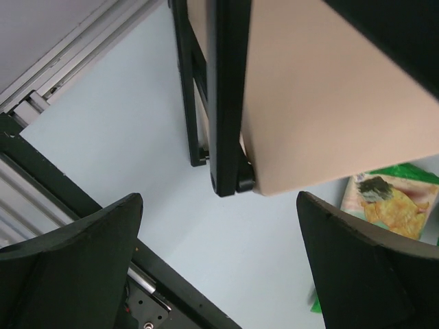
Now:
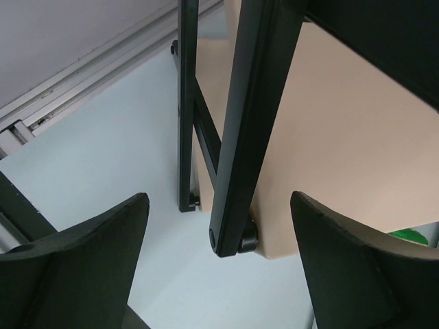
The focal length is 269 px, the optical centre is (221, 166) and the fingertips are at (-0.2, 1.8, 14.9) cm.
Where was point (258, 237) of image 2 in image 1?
[255, 178]
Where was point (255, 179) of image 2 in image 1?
[238, 125]
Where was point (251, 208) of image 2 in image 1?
[245, 151]
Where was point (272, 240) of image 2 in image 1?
[266, 179]
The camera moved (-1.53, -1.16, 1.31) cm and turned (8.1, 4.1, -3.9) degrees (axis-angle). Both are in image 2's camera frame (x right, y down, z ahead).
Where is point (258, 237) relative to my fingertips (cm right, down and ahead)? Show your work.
Match in image 1: (255, 178)
Lens distortion: small
With the camera's turn undone = (255, 178) rotated by (-8.1, -4.1, 3.9) degrees = (234, 218)
Disparity in x = 234 - 258 = -24 px
Pixels from centre = 234 - 221 = 13 px
Depth = (focal length · move right - pixels from centre · move ahead) / disparity = (269 · (-1.53) - 13 · 1.31) / (-24) = (-411.57 - 17.03) / (-24) = -428.6 / (-24) = 17.9 cm
Right of the camera = (x - centre x) · depth / focal length = (258 - 221) · 17.9 / 269 = 2.5 cm
Down from the camera = (y - centre y) · depth / focal length = (237 - 166) · 17.9 / 269 = 4.7 cm
Offset = (right, down, depth) - fingertips = (2.5, 4.7, 17.9) - (-0.2, 1.8, 14.9) = (2.7, 2.9, 3.0) cm
Between the fingers? no
